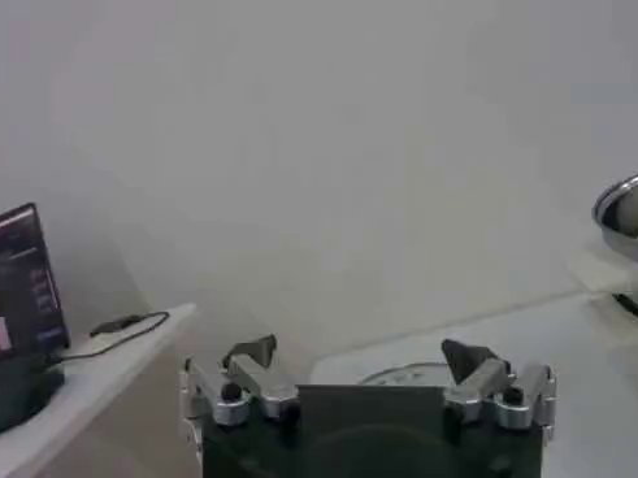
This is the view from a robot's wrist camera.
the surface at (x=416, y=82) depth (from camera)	0.644 m
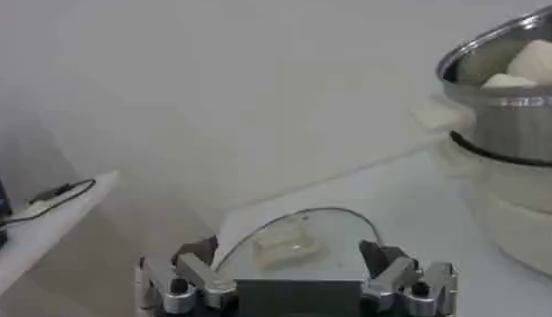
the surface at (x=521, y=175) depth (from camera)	0.333 m
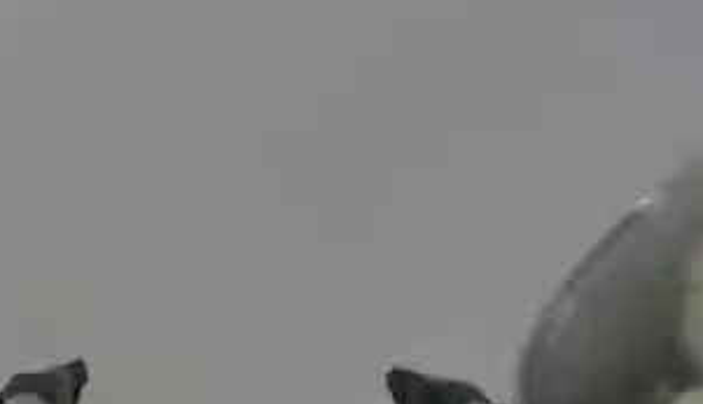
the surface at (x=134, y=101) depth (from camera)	0.456 m
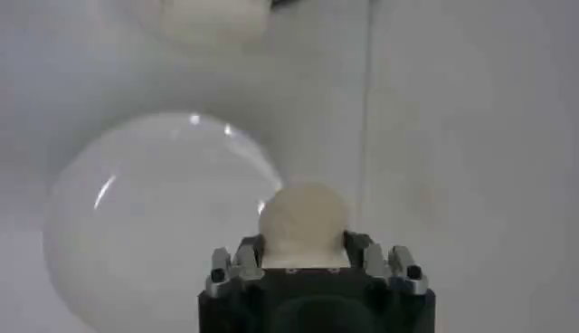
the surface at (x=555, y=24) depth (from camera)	0.526 m
